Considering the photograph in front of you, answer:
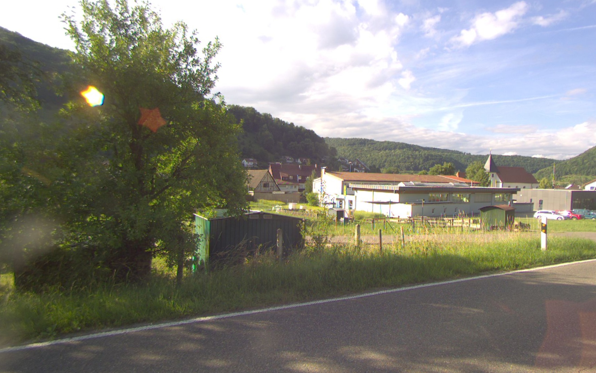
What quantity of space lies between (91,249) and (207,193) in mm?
2799

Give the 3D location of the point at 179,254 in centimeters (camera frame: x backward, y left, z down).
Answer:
(-668, 228, 126)

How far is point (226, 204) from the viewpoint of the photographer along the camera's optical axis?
5.92 metres

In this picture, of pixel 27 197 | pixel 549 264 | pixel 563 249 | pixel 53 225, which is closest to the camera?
pixel 27 197

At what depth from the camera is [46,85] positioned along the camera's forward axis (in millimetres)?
4824

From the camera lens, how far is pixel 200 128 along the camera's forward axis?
22.4 ft

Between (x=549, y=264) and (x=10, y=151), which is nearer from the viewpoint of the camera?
(x=10, y=151)

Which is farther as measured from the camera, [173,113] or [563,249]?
[563,249]

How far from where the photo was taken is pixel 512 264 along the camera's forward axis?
7.56 meters

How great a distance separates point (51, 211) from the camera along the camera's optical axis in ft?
16.5

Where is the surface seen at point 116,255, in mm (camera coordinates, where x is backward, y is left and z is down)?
(-6315, 3301, 1213)

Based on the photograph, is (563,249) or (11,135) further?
(563,249)

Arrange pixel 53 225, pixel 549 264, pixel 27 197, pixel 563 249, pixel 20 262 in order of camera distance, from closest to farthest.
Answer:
pixel 27 197
pixel 53 225
pixel 20 262
pixel 549 264
pixel 563 249

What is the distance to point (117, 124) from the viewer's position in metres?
6.34

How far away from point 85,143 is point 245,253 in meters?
3.58

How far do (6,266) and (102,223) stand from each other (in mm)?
2598

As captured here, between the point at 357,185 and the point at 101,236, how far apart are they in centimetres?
6431

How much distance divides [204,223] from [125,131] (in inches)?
106

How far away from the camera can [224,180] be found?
5882mm

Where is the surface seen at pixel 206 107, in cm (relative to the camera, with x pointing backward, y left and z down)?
(-717, 187, -155)

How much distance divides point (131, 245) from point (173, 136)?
2.66 metres

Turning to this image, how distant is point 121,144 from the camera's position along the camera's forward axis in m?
6.86

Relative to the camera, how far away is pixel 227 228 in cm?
821
